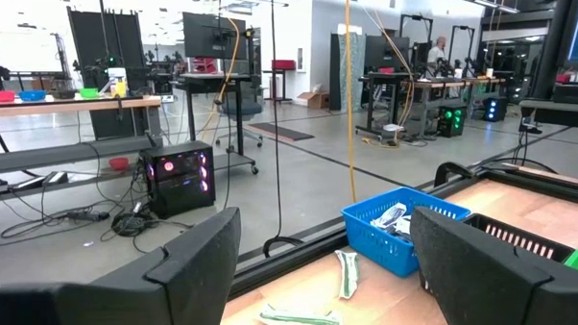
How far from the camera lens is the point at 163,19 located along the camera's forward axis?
417.6cm

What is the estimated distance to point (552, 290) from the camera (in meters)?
0.05

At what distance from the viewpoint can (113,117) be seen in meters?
2.52

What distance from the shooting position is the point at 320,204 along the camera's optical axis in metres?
2.38

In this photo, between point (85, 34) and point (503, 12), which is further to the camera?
point (503, 12)

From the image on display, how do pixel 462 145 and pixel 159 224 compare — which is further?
pixel 462 145

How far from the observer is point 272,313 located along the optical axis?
310mm

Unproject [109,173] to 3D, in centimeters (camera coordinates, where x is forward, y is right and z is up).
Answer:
(251.9, -144.2, -9.0)

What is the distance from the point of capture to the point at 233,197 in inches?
98.07

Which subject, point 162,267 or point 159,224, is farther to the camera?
point 159,224

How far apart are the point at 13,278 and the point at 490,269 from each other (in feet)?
7.01

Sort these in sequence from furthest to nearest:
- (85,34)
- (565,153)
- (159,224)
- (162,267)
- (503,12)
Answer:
(503,12) > (565,153) > (85,34) > (159,224) > (162,267)

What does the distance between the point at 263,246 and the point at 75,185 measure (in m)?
1.54

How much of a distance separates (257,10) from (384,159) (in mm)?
3342

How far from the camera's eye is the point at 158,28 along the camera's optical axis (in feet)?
13.71

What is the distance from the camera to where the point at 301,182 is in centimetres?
277.8

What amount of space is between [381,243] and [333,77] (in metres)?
5.05

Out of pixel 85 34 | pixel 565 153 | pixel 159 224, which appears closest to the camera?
pixel 159 224

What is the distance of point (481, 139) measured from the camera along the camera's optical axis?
3982 mm

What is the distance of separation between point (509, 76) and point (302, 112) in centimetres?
323.7

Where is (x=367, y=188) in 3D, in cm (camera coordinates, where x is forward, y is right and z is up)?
(253.6, 64.1, -21.7)

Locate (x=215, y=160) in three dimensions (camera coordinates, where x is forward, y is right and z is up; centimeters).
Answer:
(292.6, -68.6, 2.2)
